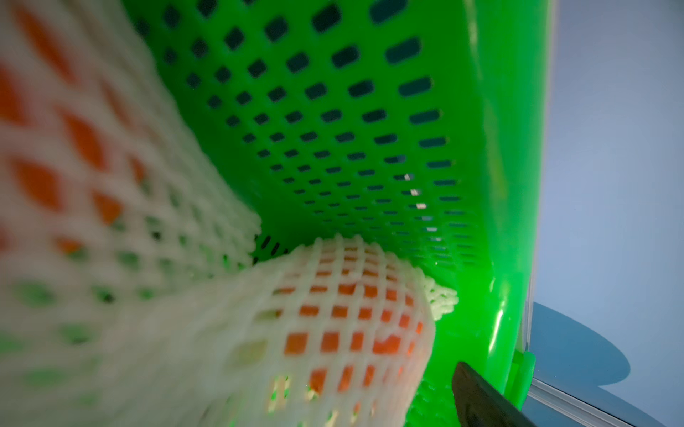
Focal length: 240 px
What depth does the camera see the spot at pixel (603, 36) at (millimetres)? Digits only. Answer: 94
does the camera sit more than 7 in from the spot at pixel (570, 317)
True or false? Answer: True
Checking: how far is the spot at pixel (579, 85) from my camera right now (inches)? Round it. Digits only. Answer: 4
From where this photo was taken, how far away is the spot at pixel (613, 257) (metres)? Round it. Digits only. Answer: 0.17
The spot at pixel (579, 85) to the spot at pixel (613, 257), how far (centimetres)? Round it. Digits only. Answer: 14
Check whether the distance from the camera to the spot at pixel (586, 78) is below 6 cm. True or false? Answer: False
